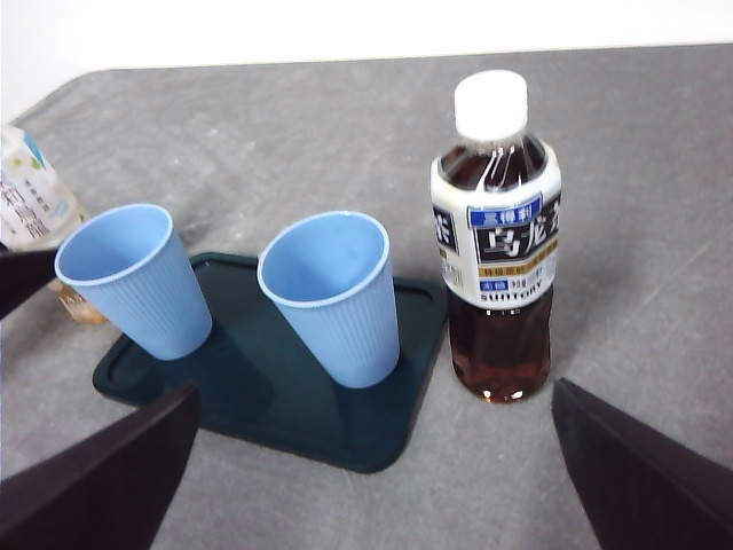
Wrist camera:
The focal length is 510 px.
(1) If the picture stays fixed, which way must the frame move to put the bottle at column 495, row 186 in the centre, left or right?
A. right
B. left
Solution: A
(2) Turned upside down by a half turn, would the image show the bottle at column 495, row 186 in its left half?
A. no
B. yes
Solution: B
